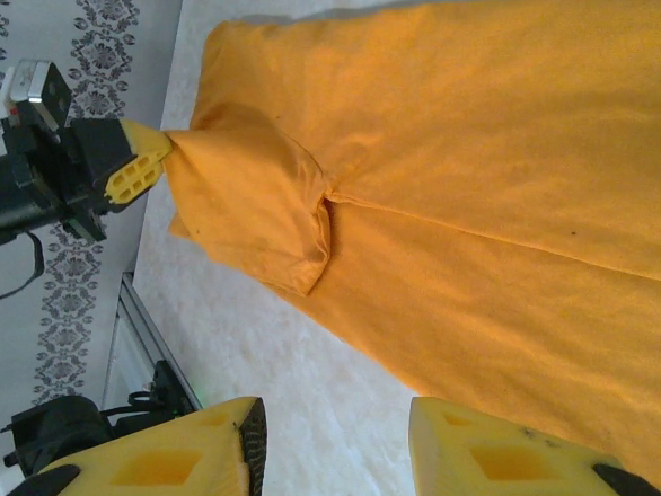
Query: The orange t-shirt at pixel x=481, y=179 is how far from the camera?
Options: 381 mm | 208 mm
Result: 208 mm
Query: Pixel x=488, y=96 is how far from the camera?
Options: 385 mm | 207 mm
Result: 207 mm
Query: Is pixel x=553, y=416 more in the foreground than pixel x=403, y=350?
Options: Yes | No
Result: Yes
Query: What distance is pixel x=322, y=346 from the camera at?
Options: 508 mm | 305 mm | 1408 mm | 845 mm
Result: 305 mm
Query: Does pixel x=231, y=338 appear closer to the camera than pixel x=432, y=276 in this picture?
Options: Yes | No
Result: No
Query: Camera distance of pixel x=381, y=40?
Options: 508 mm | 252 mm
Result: 252 mm
